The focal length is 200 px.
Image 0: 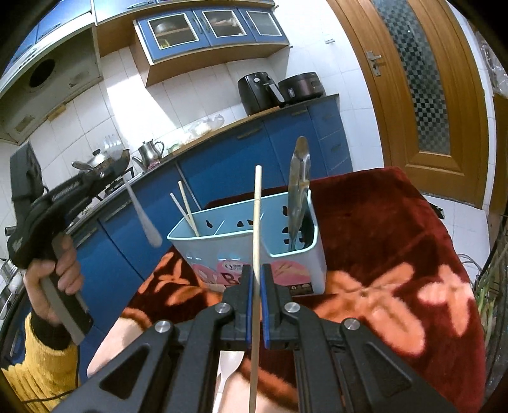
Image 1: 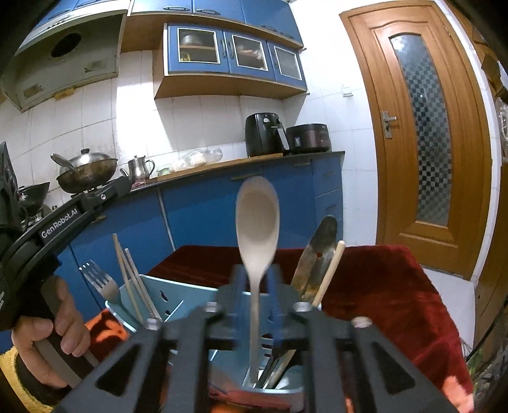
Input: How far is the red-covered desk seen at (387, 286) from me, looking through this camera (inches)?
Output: About 9.3 in.
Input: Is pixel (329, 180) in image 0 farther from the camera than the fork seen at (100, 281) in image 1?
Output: Yes.
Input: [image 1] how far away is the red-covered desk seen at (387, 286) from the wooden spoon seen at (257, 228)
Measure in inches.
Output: About 9.8 in.
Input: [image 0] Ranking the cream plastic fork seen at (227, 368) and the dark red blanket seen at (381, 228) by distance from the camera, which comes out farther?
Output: The dark red blanket.
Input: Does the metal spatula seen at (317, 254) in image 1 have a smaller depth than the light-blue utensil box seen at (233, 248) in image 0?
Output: Yes.
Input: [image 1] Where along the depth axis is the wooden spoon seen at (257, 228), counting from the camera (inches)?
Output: About 5.0 in.
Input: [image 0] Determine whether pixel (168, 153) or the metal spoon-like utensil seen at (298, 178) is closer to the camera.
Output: The metal spoon-like utensil seen at (298, 178).
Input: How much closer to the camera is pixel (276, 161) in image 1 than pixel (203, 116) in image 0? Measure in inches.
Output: 10.2 in.
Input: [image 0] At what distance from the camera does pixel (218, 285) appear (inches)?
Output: About 10.7 in.
